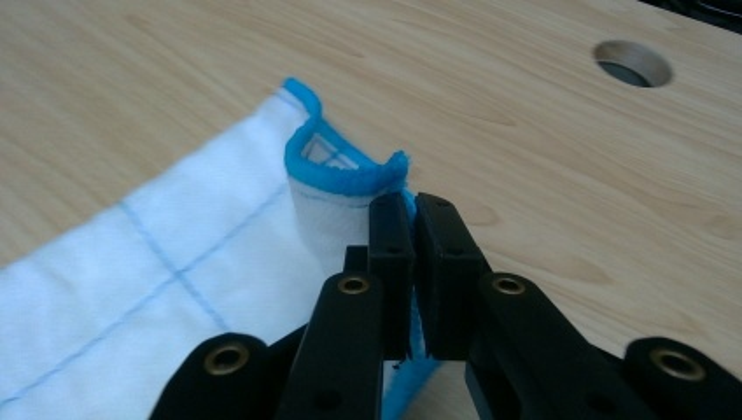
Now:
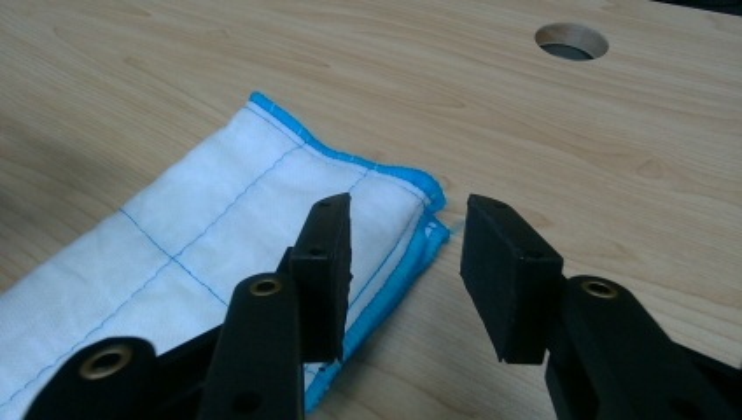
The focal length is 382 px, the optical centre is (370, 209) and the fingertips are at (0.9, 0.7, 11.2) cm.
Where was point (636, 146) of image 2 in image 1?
[705, 197]
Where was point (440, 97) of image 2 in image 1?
[487, 110]
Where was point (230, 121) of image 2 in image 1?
[255, 110]
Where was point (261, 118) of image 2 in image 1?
[294, 111]
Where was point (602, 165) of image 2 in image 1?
[669, 216]
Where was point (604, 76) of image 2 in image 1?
[671, 109]
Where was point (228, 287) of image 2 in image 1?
[240, 319]
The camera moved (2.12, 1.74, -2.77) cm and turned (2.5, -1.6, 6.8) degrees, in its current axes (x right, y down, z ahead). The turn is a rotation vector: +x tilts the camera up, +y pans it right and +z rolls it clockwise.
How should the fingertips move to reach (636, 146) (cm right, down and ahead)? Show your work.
In image 1: (705, 197)
Lens distortion: small
Corrected for the turn = (705, 197) rotated by (-2.5, 1.6, -6.8) degrees = (720, 172)
Parallax in x = 720 - 636 = 84 px
Pixels from centre = 720 - 370 = 350 px
Depth = (focal length × move right - pixels from centre × move ahead) / parallax = (382 × 2.12 - 350 × (-2.77)) / 84 = (809.84 - (-969.5)) / 84 = 1779.34 / 84 = 21.2 cm
Right of the camera ≈ 14.9 cm
Down from the camera ≈ -3.6 cm
From the fingertips = (right, down, depth) - fingertips = (14.9, -3.6, 21.2) - (0.9, 0.7, 11.2) = (14.0, -4.3, 10.0) cm
Between the fingers? no
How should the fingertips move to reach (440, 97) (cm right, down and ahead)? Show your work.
In image 1: (487, 110)
Lens distortion: small
Corrected for the turn = (487, 110) rotated by (-2.5, 1.6, -6.8) degrees = (486, 113)
Parallax in x = 486 - 440 = 46 px
Pixels from centre = 486 - 370 = 116 px
Depth = (focal length × move right - pixels from centre × move ahead) / parallax = (382 × 2.12 - 116 × (-2.77)) / 46 = (809.84 - (-321.32)) / 46 = 1131.16 / 46 = 24.6 cm
Right of the camera = (x - centre x) × depth / focal length = (440 - 370) × 24.6 / 382 = 4.5 cm
Down from the camera = (y - centre y) × depth / focal length = (97 - 209) × 24.6 / 382 = -7.2 cm
From the fingertips = (right, down, depth) - fingertips = (4.5, -7.2, 24.6) - (0.9, 0.7, 11.2) = (3.6, -7.9, 13.4) cm
Between the fingers? no
